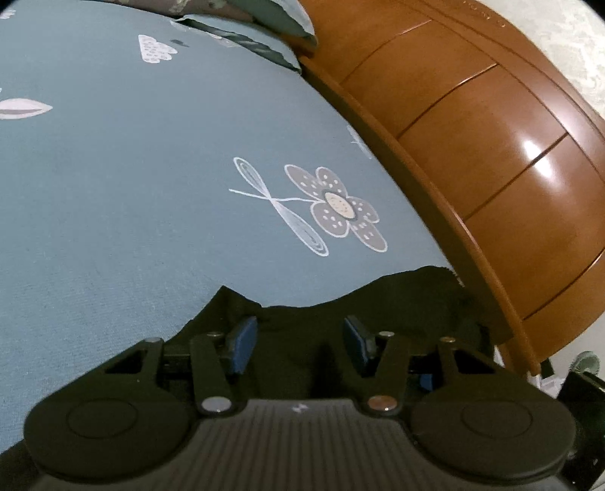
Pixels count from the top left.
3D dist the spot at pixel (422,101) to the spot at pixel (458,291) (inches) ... 20.1
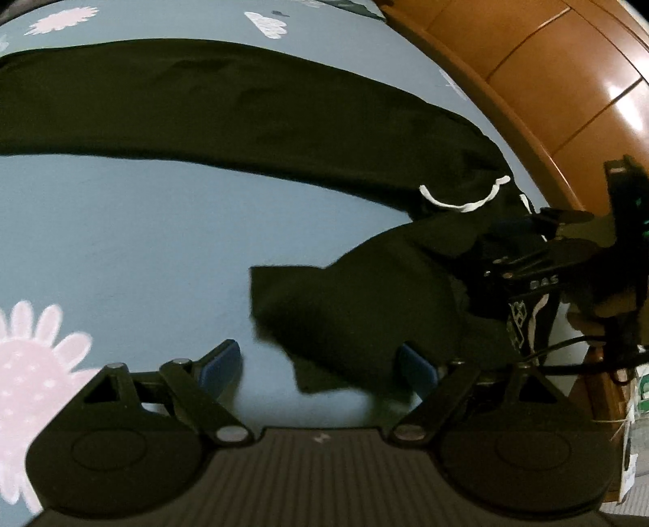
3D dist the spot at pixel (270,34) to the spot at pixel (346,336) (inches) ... 18.0
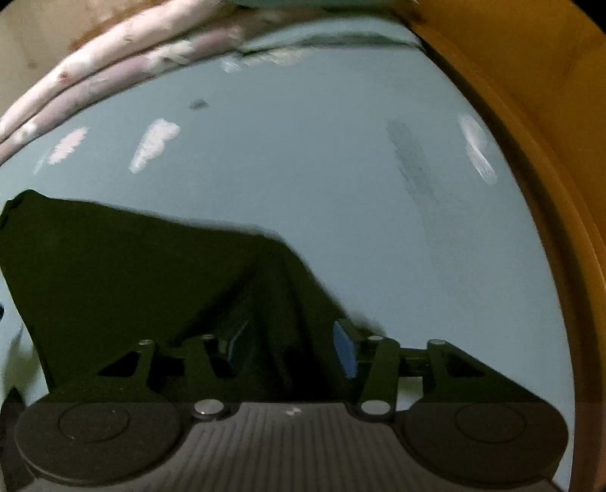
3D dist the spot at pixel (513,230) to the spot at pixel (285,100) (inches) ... 15.1
